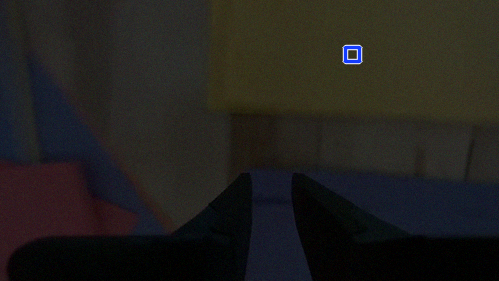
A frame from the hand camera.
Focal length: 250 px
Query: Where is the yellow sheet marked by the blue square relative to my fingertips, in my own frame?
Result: right: 5.1 centimetres; up: 5.4 centimetres; forward: 6.6 centimetres
